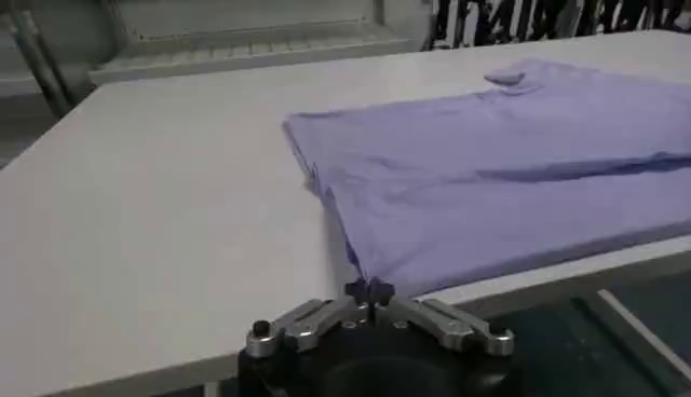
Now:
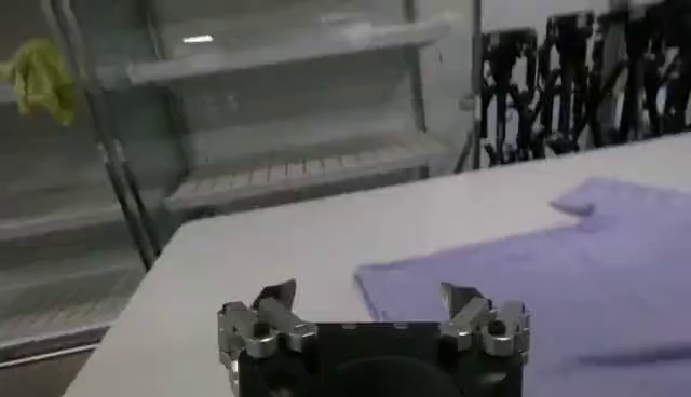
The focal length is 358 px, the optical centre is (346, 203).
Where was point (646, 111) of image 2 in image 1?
[601, 24]
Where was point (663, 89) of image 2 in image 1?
[620, 3]
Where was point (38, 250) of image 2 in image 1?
out of view
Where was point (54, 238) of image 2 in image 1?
out of view
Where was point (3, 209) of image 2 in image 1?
out of view
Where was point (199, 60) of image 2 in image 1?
out of view
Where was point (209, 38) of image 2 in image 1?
out of view
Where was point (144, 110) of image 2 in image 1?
out of view
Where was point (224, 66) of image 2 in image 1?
out of view
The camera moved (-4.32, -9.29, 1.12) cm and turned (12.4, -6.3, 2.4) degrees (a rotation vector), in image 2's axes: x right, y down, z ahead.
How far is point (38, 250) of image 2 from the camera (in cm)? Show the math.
In image 1: out of view, so can't triangulate
Depth ≈ 138.0 cm
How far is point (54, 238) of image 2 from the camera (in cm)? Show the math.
In image 1: out of view, so can't triangulate
Depth ≈ 137.1 cm
